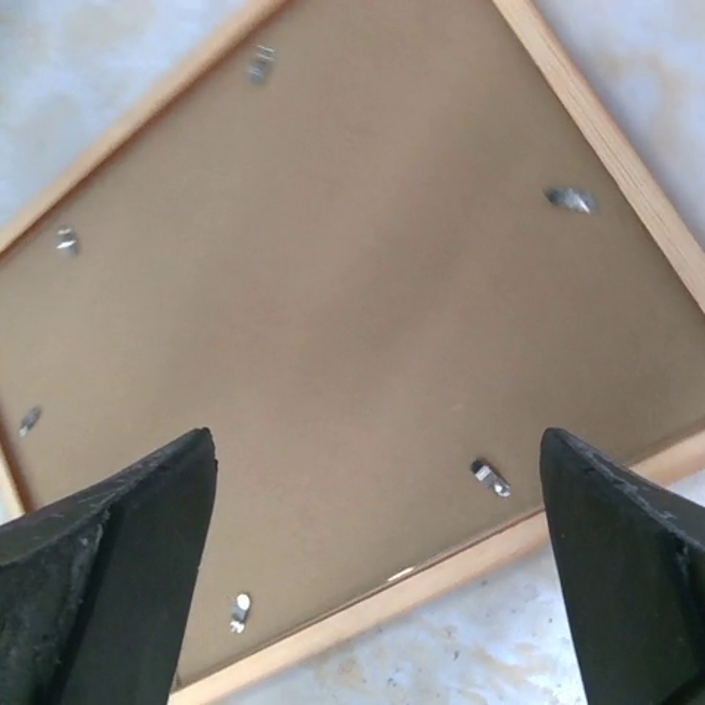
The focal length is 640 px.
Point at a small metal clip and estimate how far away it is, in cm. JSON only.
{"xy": [482, 469], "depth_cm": 31.3}
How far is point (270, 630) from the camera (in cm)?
35.5
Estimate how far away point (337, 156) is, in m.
0.348
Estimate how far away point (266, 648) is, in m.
0.345
